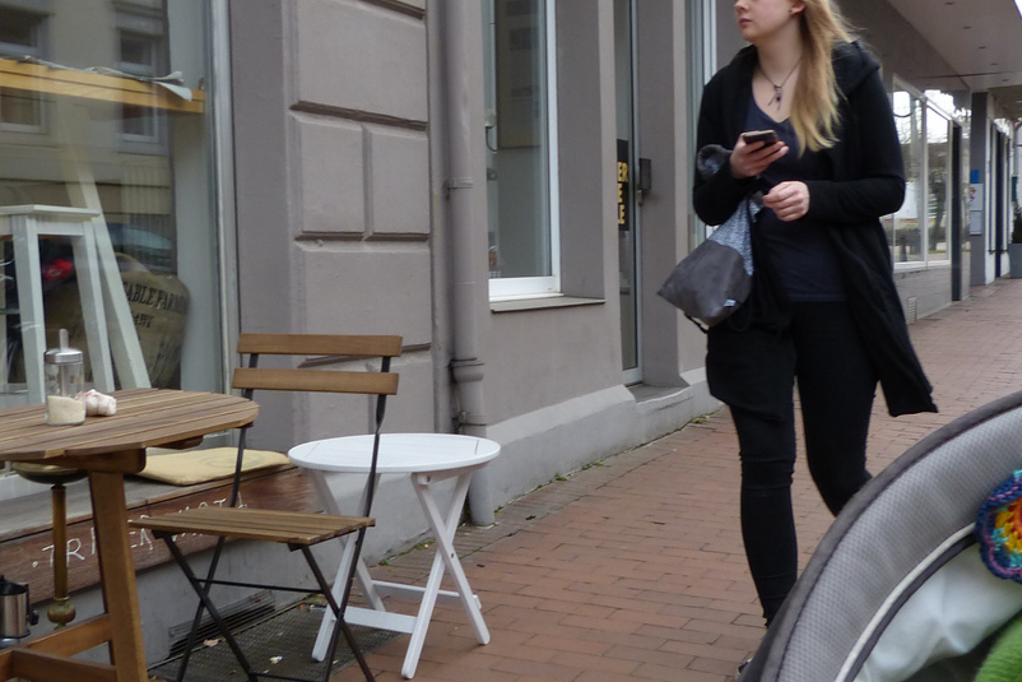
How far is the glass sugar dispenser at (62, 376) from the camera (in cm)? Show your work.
Opposite edges: (63, 329), (64, 424)
Physical size ≈ 21.7 cm
Apparent size = sqrt((64 - 63)^2 + (424 - 329)^2) = 95 px
Focal length ≈ 1380 px
Distance from the camera = focal length * physical size / apparent size = 1380 * 21.7 / 95 = 315.2 cm
